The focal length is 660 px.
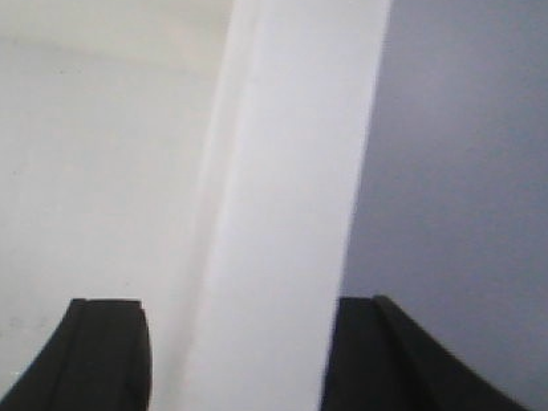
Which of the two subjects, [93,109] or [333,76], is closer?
[333,76]

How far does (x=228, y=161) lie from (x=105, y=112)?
22.6cm

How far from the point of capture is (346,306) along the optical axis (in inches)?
4.27

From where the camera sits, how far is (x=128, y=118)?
30.0 centimetres

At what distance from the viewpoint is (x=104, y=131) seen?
0.299m

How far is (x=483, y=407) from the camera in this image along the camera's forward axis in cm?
8.4

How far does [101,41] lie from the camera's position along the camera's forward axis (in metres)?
0.281

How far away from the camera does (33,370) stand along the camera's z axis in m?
0.091

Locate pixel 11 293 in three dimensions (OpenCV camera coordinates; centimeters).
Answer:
(-11.9, 4.0, 29.5)

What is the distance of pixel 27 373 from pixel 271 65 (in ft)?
0.179

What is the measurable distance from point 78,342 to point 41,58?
0.236 m

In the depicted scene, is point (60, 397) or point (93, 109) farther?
point (93, 109)

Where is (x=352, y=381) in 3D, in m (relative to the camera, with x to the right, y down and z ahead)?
(0.011, 0.024, 0.093)

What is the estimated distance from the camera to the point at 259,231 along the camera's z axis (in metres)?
0.088

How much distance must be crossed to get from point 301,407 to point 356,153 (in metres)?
0.035

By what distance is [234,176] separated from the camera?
0.287 ft

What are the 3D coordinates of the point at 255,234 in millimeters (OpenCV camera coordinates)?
(-2, 4, 88)

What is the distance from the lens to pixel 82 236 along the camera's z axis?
0.297m

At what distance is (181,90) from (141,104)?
0.020 metres

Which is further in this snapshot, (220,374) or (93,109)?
(93,109)

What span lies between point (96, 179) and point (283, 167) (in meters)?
0.227
